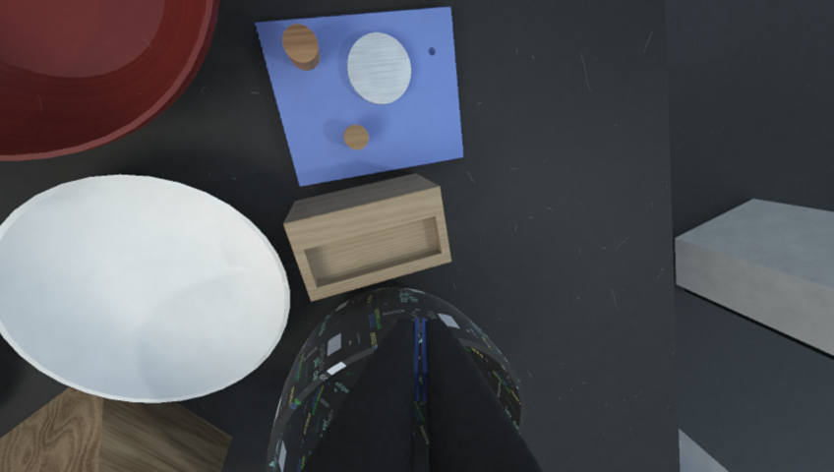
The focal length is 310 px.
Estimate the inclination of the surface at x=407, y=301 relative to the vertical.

Approx. 8°

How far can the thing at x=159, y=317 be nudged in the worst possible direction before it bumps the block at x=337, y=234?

Approx. 1.5 cm

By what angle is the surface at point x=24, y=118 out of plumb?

Approx. 43°

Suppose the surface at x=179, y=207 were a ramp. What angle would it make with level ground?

Approx. 36°

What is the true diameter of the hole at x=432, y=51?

Approx. 0.5 cm

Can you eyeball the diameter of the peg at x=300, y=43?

Approx. 1.8 cm

